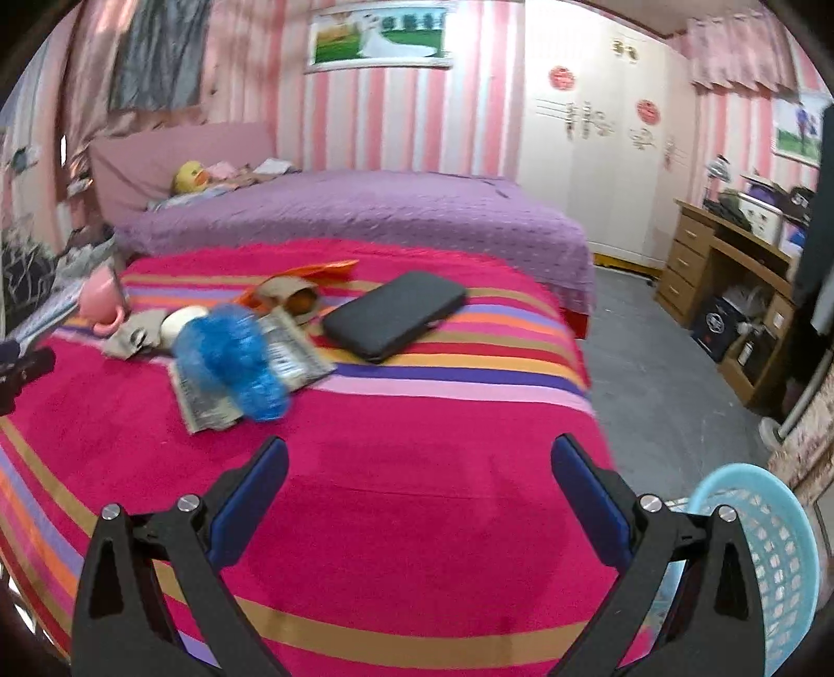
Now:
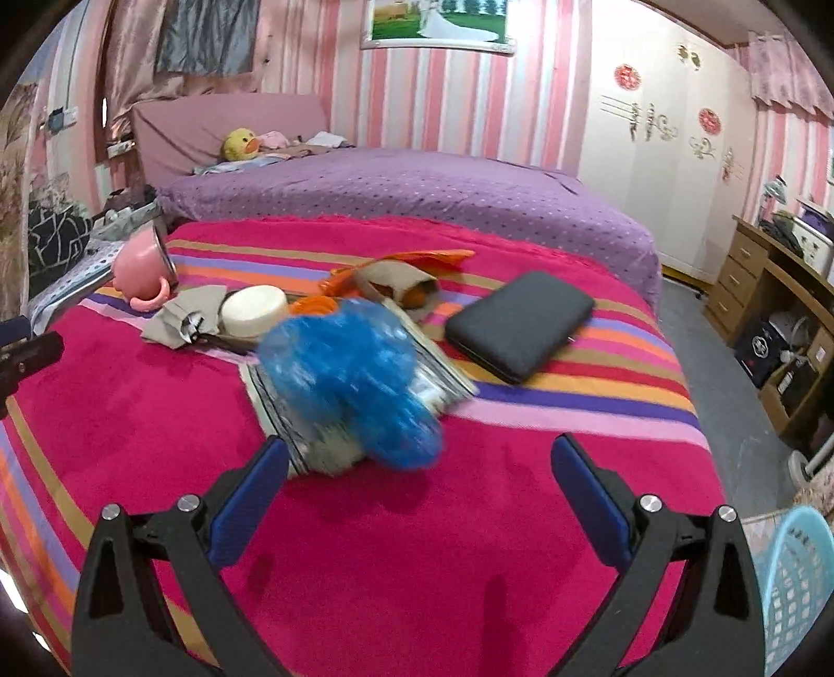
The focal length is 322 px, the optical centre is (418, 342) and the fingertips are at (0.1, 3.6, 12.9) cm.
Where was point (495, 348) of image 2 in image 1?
[357, 336]
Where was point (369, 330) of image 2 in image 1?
[235, 324]
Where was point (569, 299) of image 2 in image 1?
[439, 290]
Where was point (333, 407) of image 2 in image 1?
[219, 384]
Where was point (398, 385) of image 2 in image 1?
[256, 362]
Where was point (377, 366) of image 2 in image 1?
[240, 350]
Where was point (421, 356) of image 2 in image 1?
[292, 346]
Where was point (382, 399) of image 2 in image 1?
[245, 373]
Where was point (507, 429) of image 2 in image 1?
[356, 396]
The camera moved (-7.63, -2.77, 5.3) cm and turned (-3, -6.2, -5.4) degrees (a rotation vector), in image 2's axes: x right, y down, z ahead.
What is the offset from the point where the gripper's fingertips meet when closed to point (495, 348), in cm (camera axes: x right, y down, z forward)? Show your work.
Same point in image 1: (357, 336)
Lens distortion: small
Without the rotation = (357, 336) rotated by (3, 6.2, 5.4) degrees = (394, 315)
Parallax in x = 394 − 495 = -101 px
Pixels from centre = 394 − 418 = -24 px
Depth = (focal length × move right − pixels from centre × move ahead) / parallax = (322 × (-7.63) − (-24) × 5.3) / (-101) = (-2456.86 − (-127.2)) / (-101) = -2329.66 / (-101) = 23.1 cm
Right of the camera ≈ 5.7 cm
Down from the camera ≈ 0.4 cm
Offset = (right, down, depth) − fingertips = (5.7, 0.4, 23.1) − (0.1, 3.6, 12.9) = (5.6, -3.2, 10.2) cm
Is that point where the fingertips would close? no
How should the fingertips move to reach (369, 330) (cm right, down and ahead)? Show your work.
Same point in image 1: (235, 324)
Lens distortion: too large to triangulate
Estimated depth ≈ 14.5 cm
Right of the camera = (x − centre x) × depth / focal length = (369 − 418) × 14.5 / 322 = -2.2 cm
Down from the camera = (y − centre y) × depth / focal length = (330 − 342) × 14.5 / 322 = -0.5 cm
Offset = (right, down, depth) − fingertips = (-2.2, -0.5, 14.5) − (0.1, 3.6, 12.9) = (-2.3, -4.1, 1.6) cm
Is that point where the fingertips would close? no
